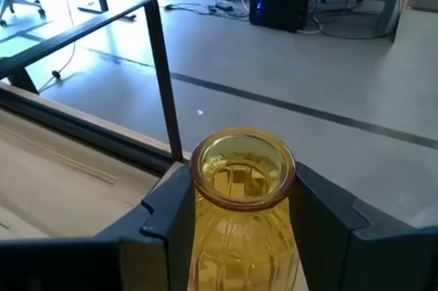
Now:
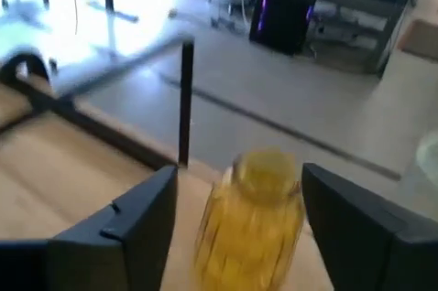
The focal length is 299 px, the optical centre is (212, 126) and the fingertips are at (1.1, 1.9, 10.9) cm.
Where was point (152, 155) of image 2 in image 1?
[151, 154]
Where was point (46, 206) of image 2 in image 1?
[33, 227]
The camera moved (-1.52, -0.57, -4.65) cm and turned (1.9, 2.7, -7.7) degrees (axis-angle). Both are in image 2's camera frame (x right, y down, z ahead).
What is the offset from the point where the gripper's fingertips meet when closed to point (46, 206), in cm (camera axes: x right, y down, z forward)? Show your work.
Match in image 1: (33, 227)
Lens distortion: small
Corrected for the turn = (33, 227) rotated by (-1.9, -2.7, 7.7) degrees = (-2, 214)
Disparity in x = -2 - 46 = -48 px
Pixels from centre = -2 - 212 = -214 px
Depth = (focal length · move right - pixels from centre · move ahead) / disparity = (299 · (-1.52) - (-214) · (-4.65)) / (-48) = (-454.48 - 995.1) / (-48) = -1449.58 / (-48) = 30.2 cm
Right of the camera ≈ -17.0 cm
Down from the camera ≈ 8.2 cm
From the fingertips = (right, down, depth) - fingertips = (-17.0, 8.2, 30.2) - (1.1, 1.9, 10.9) = (-18.1, 6.3, 19.3) cm
If I closed now, would that point be between the fingertips? no
